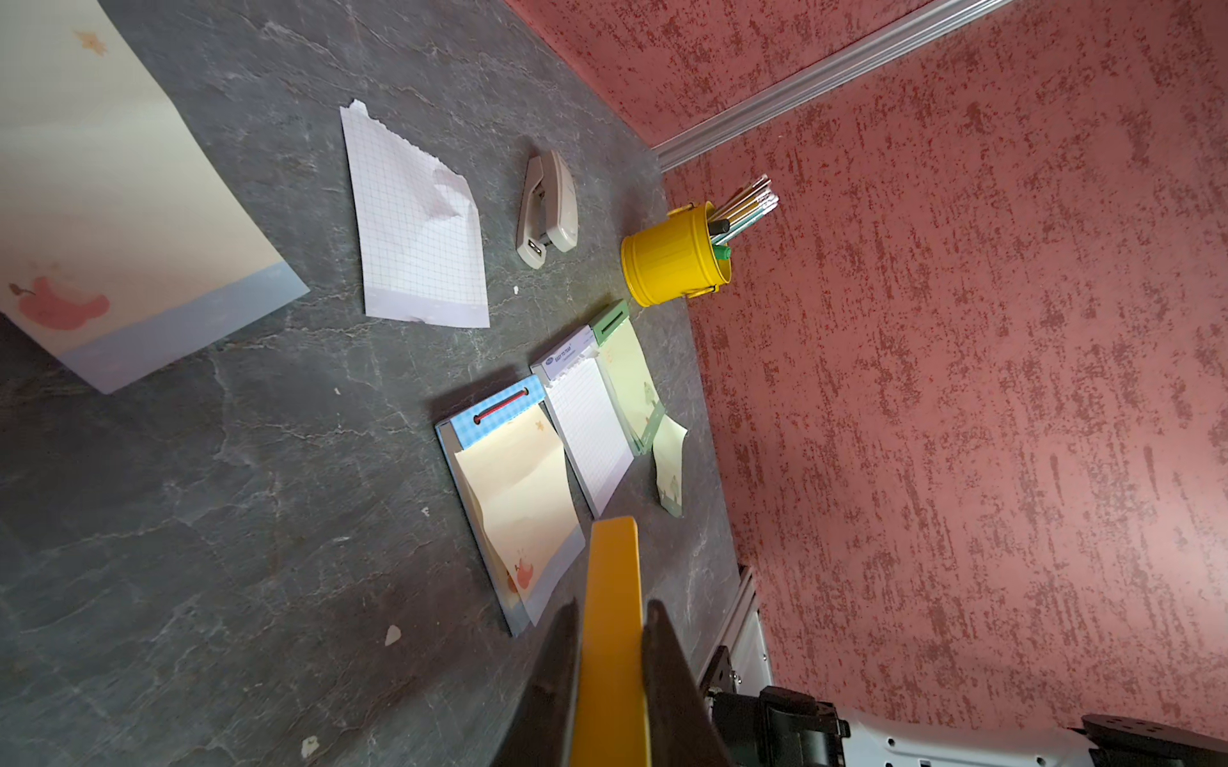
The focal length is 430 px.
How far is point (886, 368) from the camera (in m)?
0.673
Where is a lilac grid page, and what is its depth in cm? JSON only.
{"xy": [419, 230], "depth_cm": 27.7}
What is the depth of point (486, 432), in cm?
27.8
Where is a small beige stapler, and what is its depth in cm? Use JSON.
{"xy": [547, 225], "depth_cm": 35.9}
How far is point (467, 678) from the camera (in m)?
0.256
